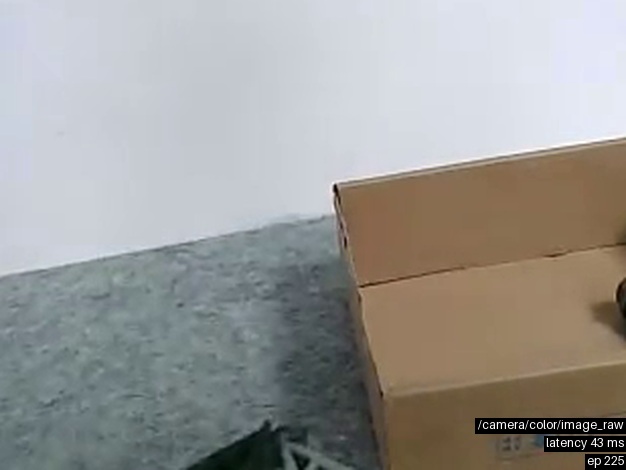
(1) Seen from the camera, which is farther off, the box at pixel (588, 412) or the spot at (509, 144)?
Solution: The spot at (509, 144)
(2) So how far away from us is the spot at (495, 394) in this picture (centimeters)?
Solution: 25.7 centimeters
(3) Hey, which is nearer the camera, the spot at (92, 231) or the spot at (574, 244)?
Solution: The spot at (574, 244)
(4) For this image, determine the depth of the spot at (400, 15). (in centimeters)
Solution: 44.8 centimeters
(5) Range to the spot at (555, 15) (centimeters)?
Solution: 45.6 centimeters
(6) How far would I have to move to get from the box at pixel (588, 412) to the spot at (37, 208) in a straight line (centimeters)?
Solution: 30.7 centimeters
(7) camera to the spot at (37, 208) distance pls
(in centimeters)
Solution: 46.7 centimeters
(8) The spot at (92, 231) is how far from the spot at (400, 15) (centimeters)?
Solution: 18.9 centimeters
